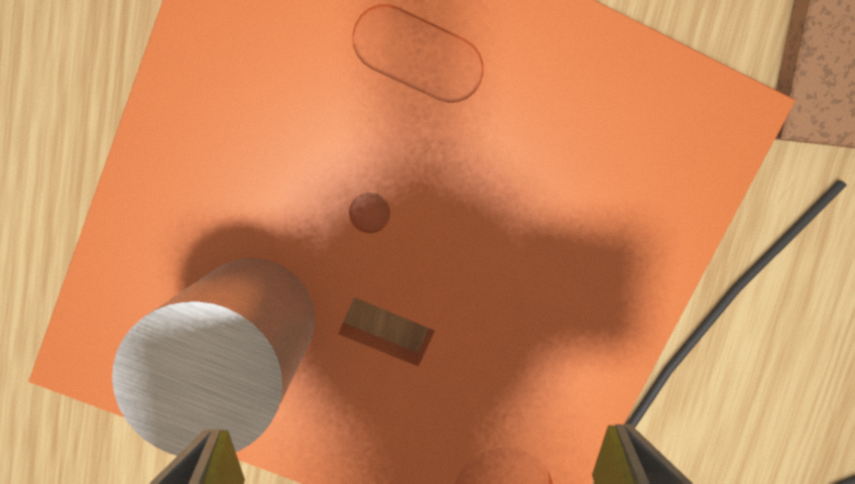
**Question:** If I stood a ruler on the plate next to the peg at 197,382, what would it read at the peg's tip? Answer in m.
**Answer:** 0.055

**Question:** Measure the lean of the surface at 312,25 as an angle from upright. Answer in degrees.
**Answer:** 90

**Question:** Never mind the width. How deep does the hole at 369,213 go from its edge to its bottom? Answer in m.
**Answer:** 0.007

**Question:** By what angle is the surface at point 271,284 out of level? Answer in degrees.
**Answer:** 90

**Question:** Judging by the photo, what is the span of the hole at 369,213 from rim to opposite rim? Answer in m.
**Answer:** 0.014

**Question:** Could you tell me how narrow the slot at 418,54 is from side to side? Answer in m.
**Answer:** 0.021

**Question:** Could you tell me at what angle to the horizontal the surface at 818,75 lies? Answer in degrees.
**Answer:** 0

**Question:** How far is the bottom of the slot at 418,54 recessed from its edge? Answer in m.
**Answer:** 0.004

